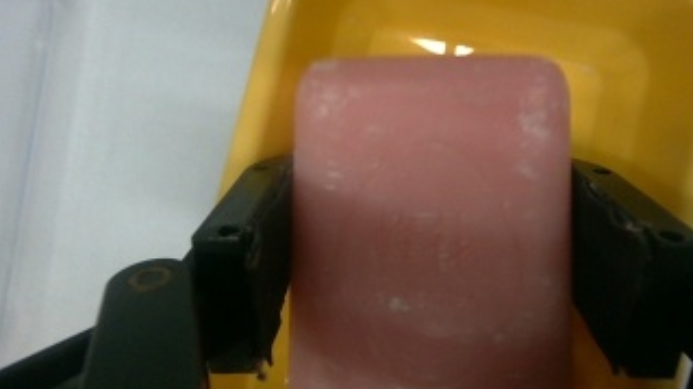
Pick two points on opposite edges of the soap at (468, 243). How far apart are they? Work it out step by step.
Real size ≈ 4.4 cm
Edge pixels: (294, 243), (568, 243)
Size in the image = 568 - 294 = 274 px
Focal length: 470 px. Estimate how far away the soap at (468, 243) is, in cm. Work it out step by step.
Depth = focal length * real size / size in the image = 470 * 4.4 / 274 = 7.5 cm
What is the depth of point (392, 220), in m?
0.074
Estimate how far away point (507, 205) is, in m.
0.072
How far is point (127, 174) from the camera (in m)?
0.136
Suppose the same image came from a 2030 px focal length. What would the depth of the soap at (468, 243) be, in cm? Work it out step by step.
Depth = focal length * real size / size in the image = 2030 * 4.4 / 274 = 32.6 cm
